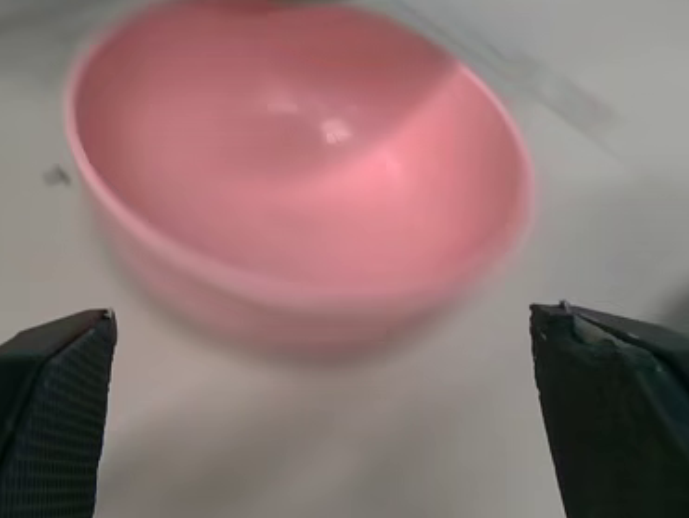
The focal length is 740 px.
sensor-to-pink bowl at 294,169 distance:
27 centimetres
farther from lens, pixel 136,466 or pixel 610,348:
Pixel 136,466
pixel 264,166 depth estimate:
26 centimetres
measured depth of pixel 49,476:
7 centimetres
